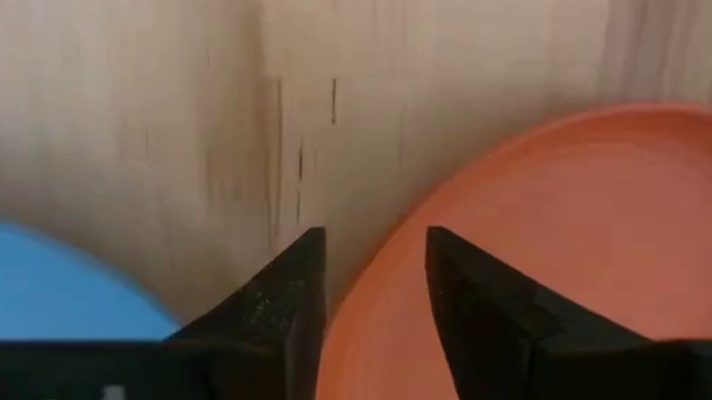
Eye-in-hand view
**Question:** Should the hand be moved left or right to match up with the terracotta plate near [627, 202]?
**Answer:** right

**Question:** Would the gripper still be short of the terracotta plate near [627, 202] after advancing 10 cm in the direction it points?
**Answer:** nope

